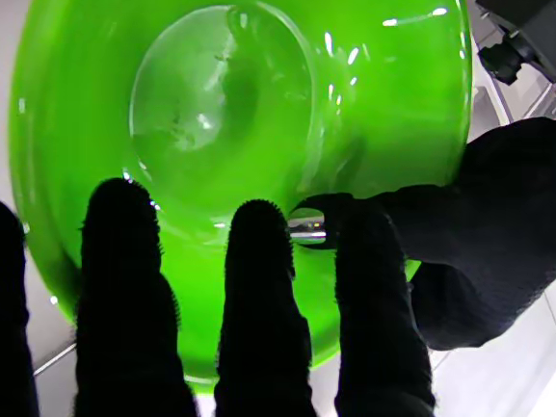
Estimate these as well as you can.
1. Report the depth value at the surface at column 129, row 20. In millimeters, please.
167mm
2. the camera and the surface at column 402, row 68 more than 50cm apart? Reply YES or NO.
NO
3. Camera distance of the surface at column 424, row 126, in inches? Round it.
9in
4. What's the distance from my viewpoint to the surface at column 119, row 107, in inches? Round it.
7in
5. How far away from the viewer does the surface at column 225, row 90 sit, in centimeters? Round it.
21cm
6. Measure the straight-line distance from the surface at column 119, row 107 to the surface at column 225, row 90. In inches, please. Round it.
2in
